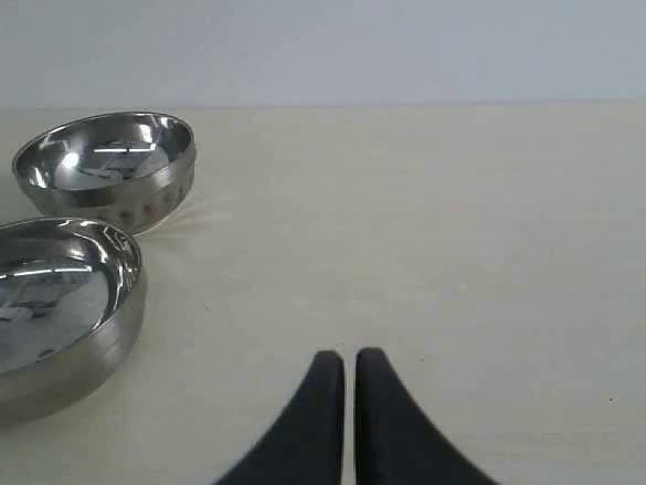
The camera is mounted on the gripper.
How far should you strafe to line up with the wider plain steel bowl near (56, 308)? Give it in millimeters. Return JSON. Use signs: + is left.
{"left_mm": 182}
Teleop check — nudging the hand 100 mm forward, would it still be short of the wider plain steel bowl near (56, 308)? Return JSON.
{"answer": true}
